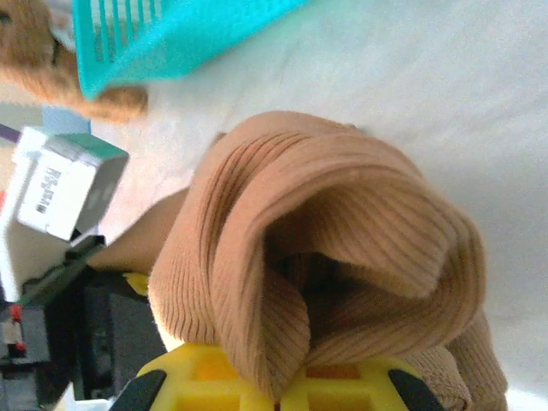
Which lies at a shorter distance from the camera: point (207, 360) or point (431, 30)? -> Point (207, 360)
